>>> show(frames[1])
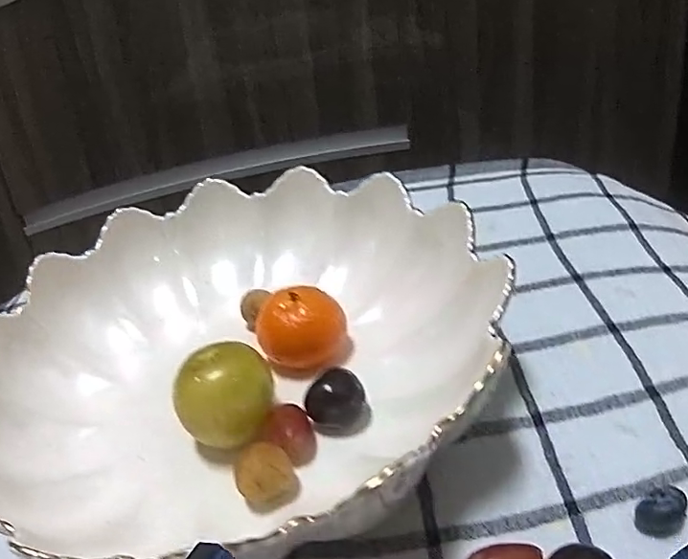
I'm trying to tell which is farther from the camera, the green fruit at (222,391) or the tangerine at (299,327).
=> Probably the tangerine.
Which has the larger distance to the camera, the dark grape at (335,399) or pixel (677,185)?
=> That's pixel (677,185).
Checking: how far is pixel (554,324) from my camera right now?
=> It's about 0.310 m away.
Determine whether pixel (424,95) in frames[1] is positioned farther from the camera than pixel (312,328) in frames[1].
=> Yes.
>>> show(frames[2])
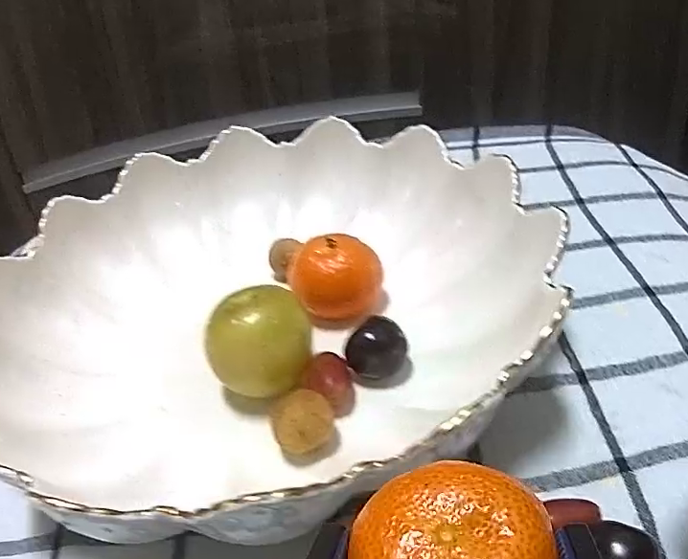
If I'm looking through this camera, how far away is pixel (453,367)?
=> 0.248 m from the camera.
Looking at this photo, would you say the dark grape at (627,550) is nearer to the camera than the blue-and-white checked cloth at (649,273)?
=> Yes.
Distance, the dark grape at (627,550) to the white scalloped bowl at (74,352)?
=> It's about 0.270 m.
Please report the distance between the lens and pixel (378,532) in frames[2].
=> Its depth is about 0.100 m.
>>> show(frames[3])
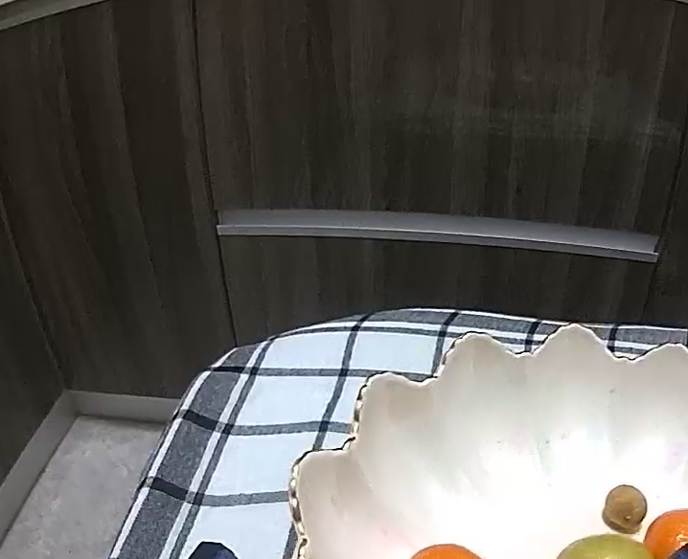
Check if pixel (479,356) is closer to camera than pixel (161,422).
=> Yes.
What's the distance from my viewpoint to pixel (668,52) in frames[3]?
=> The camera is 0.560 m from pixel (668,52) in frames[3].
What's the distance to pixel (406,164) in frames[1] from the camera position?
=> Maybe 0.815 m.
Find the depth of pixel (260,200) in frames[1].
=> 0.382 m, roughly.
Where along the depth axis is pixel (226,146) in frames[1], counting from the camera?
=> Looks like 0.783 m.
